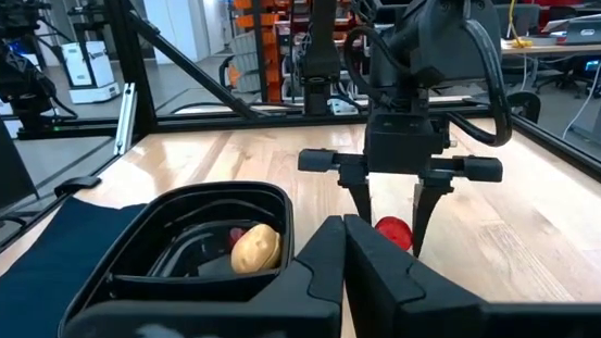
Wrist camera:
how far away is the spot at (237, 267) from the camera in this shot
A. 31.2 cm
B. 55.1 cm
A. 31.2 cm

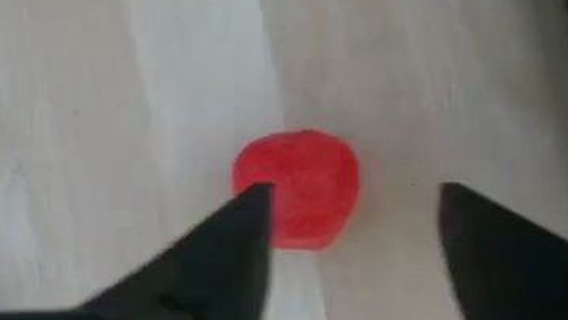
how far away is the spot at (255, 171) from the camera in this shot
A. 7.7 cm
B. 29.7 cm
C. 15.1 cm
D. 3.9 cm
C. 15.1 cm

